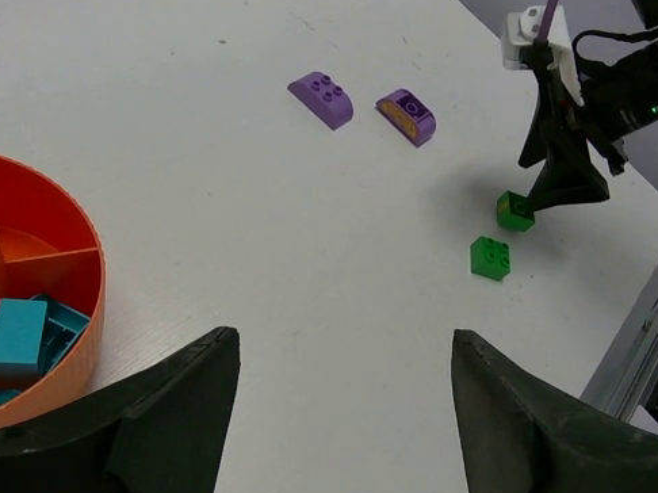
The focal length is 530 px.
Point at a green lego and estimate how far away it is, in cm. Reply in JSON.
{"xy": [490, 256], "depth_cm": 49.6}
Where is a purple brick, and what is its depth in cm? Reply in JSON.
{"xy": [325, 98], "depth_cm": 50.9}
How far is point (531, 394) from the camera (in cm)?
9.4
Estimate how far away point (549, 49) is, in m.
0.388
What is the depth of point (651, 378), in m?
0.522
